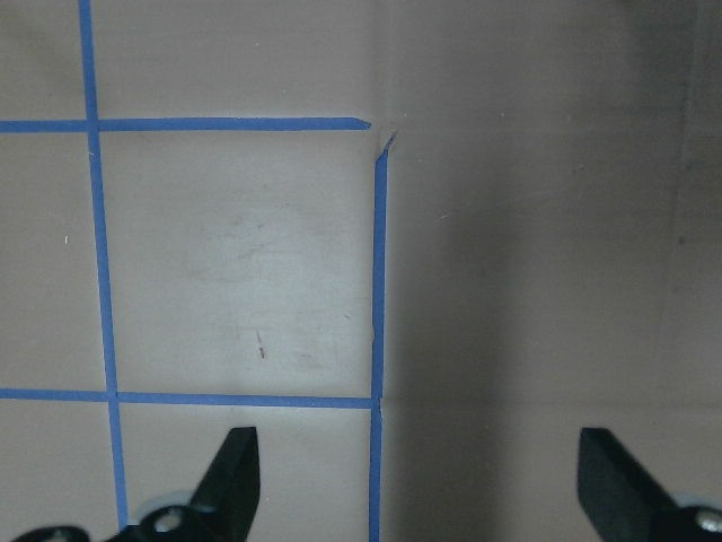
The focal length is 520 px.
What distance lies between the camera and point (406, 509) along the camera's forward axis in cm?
47.5

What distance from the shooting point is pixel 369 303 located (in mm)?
446

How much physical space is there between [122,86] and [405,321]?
305 millimetres

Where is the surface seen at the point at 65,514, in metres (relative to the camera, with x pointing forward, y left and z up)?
(0.493, 0.285, -0.232)

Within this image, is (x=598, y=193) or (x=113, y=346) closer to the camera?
(x=598, y=193)

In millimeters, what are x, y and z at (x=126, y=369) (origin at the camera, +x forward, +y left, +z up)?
(467, 214, -90)

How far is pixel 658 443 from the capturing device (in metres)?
0.453

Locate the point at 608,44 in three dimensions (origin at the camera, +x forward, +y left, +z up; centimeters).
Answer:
(40.3, -18.8, 17.4)

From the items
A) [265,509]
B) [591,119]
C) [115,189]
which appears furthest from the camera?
[265,509]

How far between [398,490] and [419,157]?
295 millimetres

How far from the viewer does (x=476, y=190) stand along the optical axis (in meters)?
0.426

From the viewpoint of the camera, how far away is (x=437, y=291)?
44.1cm

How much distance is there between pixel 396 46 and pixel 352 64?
0.037m

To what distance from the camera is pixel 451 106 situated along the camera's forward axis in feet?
1.366

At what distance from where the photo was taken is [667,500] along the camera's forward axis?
0.111 meters

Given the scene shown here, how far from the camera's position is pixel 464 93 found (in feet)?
1.359

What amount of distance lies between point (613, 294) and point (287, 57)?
0.329 meters

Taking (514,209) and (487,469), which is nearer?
(514,209)

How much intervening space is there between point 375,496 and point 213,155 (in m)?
0.332

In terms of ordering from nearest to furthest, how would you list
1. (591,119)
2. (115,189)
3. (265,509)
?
1. (591,119)
2. (115,189)
3. (265,509)

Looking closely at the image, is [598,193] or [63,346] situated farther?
[63,346]

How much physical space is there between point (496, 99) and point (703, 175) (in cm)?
17.6

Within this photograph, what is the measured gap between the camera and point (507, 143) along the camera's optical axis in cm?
41.9
